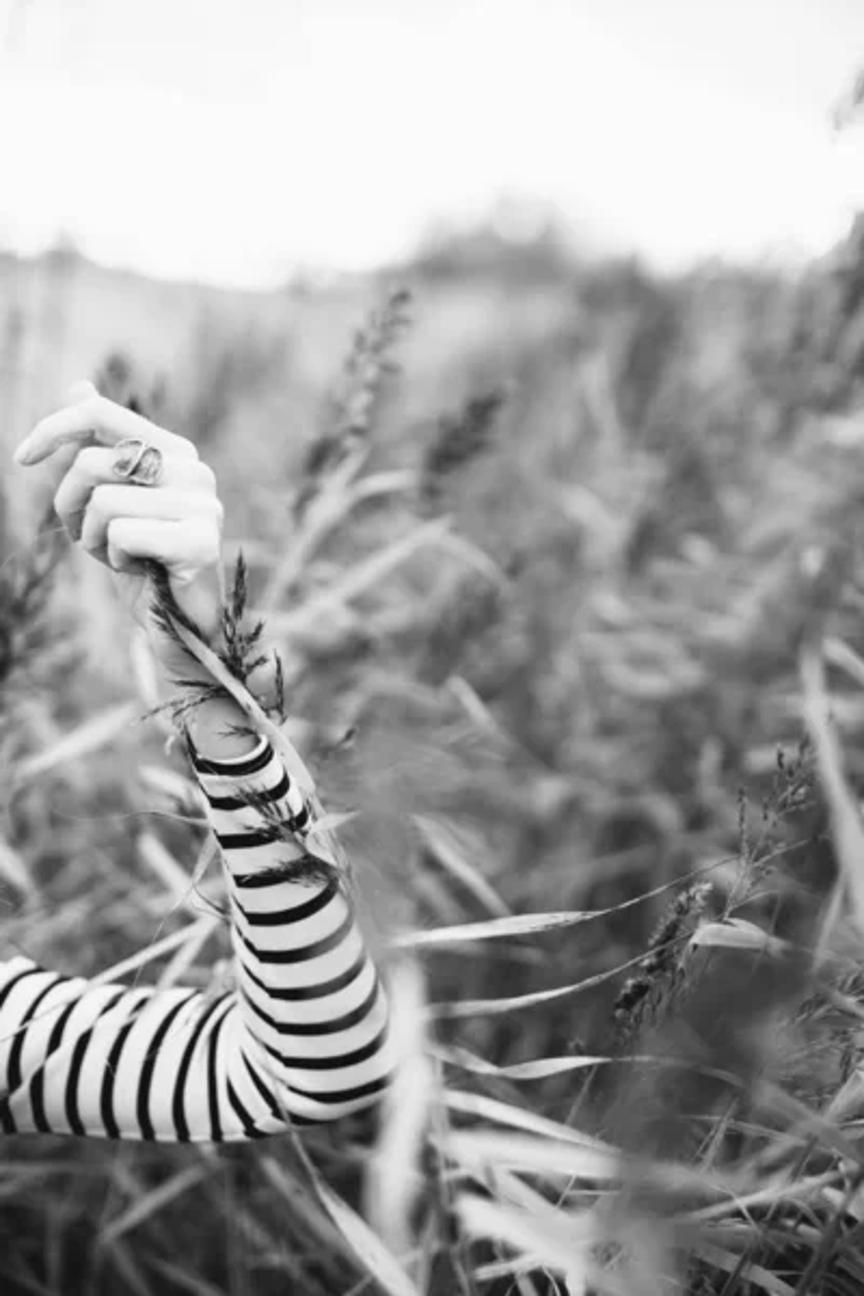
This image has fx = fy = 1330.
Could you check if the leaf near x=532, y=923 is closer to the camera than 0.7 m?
no
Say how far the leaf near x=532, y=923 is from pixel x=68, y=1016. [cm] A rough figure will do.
roughly 39 cm
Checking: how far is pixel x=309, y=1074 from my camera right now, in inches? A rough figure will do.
roughly 40 in
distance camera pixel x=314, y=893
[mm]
roughly 984 mm
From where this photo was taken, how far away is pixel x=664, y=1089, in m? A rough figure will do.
roughly 0.89 m
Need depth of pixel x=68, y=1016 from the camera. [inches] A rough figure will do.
roughly 43 in
